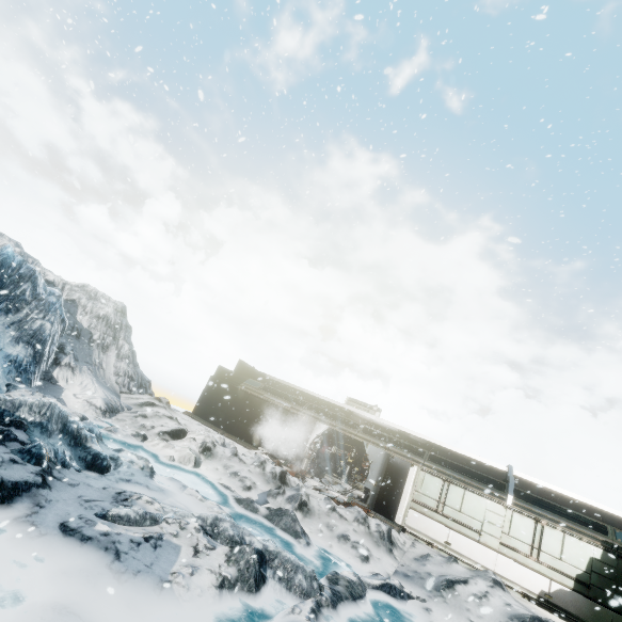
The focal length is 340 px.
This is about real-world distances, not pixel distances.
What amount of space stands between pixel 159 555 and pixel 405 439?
15930mm

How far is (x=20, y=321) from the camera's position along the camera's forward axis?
611 inches

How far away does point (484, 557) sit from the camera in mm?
14494

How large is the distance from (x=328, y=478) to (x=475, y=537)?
434 inches

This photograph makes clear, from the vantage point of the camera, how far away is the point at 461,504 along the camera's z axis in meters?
15.6

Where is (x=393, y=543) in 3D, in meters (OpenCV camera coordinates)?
(3.17, 9.10, 13.63)

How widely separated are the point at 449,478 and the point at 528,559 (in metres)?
3.76

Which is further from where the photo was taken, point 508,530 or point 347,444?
point 347,444

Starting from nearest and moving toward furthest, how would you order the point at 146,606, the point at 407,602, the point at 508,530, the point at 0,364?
1. the point at 146,606
2. the point at 407,602
3. the point at 0,364
4. the point at 508,530

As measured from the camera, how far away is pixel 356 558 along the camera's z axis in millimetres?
11632

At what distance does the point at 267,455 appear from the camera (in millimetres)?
18902

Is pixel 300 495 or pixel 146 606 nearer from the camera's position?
pixel 146 606

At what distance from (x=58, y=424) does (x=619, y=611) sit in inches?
764

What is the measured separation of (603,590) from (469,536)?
14.4 feet

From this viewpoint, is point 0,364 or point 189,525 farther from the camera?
point 0,364

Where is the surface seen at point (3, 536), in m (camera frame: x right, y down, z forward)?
(-4.74, 3.47, 5.18)

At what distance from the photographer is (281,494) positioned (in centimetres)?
1386

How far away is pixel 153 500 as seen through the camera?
794cm

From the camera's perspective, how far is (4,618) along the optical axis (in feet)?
13.0

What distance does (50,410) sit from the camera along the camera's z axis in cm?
844

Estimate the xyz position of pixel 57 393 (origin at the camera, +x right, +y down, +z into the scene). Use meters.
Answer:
(-11.11, 3.62, 14.63)

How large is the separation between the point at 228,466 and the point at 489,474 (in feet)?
42.1

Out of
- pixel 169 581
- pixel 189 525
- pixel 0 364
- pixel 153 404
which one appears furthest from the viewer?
pixel 153 404
